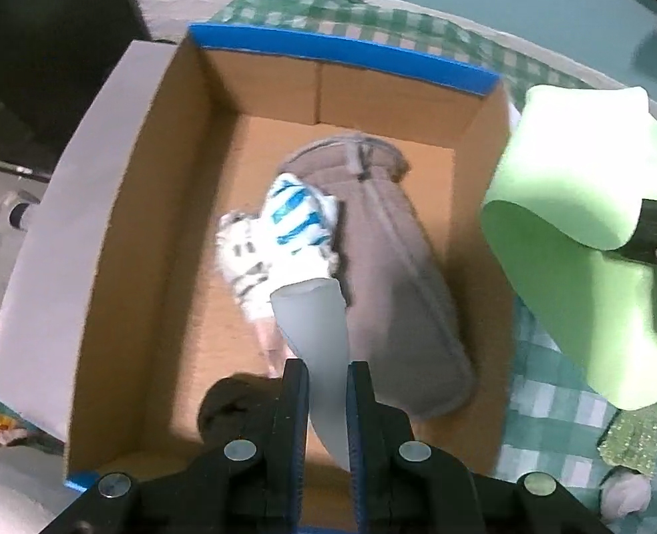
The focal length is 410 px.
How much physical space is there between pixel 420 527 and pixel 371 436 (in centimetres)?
2.5

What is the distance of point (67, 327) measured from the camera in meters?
0.289

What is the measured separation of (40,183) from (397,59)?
1223 millimetres

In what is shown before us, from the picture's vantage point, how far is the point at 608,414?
30.2 cm

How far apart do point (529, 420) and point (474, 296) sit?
0.454 ft

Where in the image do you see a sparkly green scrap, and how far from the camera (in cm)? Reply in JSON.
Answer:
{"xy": [634, 434], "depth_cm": 28.0}

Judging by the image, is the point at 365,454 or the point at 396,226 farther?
the point at 396,226

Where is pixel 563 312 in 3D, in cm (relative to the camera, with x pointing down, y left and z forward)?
(1.5, -7.4, 11.4)

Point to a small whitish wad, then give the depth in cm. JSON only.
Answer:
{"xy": [625, 492], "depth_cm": 24.6}

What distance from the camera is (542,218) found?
0.101 meters

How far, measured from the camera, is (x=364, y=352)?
0.857 feet

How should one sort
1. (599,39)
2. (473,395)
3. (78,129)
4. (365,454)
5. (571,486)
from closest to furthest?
(365,454) < (473,395) < (571,486) < (78,129) < (599,39)

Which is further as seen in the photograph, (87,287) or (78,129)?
(78,129)

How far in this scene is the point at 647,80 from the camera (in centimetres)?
68.8

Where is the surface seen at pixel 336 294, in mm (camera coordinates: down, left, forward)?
(8, -2, 119)

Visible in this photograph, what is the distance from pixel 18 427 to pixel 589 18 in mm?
1647

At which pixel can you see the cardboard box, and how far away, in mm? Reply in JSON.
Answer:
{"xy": [137, 242], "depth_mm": 242}

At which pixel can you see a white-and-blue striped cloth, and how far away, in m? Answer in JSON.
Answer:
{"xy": [284, 229], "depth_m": 0.227}

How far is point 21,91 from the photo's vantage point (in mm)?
572

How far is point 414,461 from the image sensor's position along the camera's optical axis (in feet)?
0.248

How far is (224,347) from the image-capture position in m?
0.296

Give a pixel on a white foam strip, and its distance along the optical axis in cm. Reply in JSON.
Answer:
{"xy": [314, 330], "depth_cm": 11.5}
